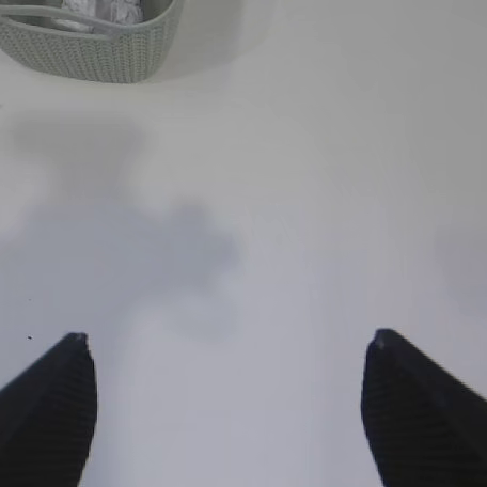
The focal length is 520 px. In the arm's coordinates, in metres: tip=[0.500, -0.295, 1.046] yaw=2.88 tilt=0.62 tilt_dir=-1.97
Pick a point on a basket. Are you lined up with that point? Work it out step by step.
Basket: at (80, 43)
Spot straight below the gripper: (186, 336)
Gap right in the image ≈ -0.074 m
Gap up in the image ≈ 0.196 m
Image right, in the arm's axes = (cos(yaw), sin(yaw)) = (cos(2.88), sin(2.88)) = (-0.966, 0.259)
Image up, in the arm's axes = (-sin(yaw), cos(yaw)) = (-0.259, -0.966)
Move = gap right × image right + gap up × image up = -0.074 × (-0.966, 0.259) + 0.196 × (-0.259, -0.966) = (0.021, -0.209) m
Target = tip + move = (0.500, -0.295) + (0.021, -0.209) = (0.521, -0.504) m
Length of the move = √(0.021² + (-0.209)²) = 0.210 m
Lined up (within 0.02 m)? 0.210 ≥ 0.02, so no
